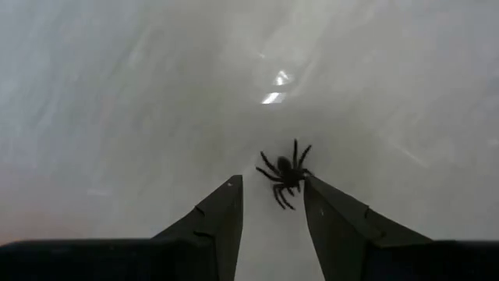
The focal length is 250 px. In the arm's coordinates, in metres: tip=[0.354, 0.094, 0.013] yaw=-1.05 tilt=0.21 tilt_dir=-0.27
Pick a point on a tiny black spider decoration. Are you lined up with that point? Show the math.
Tiny black spider decoration: at (284, 173)
Going straight down, the gripper lands at: (266, 173)
Gap right in the image ≈ 0.009 m
Gap up in the image ≈ 0.000 m
Image right, in the arm's axes = (cos(yaw), sin(yaw)) = (cos(-1.05), sin(-1.05)) = (0.498, -0.867)
Image up, in the arm's axes = (-sin(yaw), cos(yaw)) = (0.867, 0.498)
Move = gap right × image right + gap up × image up = 0.009 × (0.498, -0.867) + 0.000 × (0.867, 0.498) = (0.004, -0.008) m
New position = tip + move = (0.354, 0.094) + (0.004, -0.008) = (0.358, 0.086) m
Length of the move = √(0.004² + (-0.008)²) = 0.009 m
Lined up (within 0.02 m)? 0.009 < 0.02, so yes
